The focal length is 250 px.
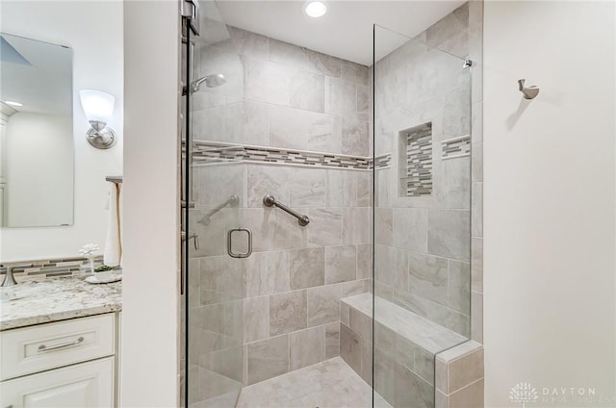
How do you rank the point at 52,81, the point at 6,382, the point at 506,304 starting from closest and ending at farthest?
the point at 6,382 < the point at 506,304 < the point at 52,81

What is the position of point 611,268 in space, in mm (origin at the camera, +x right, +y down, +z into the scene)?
(1138, 243, 939)

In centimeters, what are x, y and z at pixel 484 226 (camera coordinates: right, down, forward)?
(94, 12, 133)

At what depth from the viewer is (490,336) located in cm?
131

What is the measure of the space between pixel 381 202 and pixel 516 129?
0.72 m

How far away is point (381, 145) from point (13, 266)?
2100 mm

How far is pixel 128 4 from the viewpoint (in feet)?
3.01

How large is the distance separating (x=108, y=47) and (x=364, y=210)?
205 cm

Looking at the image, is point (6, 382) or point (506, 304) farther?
point (506, 304)

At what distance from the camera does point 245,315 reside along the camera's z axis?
169 centimetres

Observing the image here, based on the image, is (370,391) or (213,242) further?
(370,391)

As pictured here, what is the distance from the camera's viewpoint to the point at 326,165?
1.94 metres

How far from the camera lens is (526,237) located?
117 cm

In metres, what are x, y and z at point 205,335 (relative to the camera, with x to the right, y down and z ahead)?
(-0.45, 0.57, 1.09)

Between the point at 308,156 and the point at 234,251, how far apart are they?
87cm

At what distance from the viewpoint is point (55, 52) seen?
1.46 metres

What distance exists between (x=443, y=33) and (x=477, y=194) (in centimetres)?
103

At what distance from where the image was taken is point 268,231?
5.77 feet

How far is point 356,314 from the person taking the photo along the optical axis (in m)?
1.84

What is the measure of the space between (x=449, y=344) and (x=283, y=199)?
1.30 metres

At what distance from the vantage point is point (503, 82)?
1.25 meters

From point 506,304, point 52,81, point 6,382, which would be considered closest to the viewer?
point 6,382

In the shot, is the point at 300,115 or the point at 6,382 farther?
the point at 300,115
